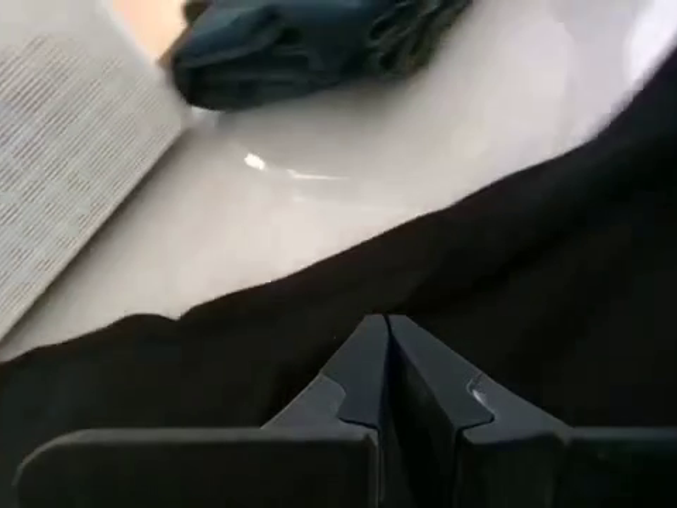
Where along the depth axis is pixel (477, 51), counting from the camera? 30.0cm
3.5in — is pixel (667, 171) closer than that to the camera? nope
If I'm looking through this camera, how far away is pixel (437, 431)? 6.6cm
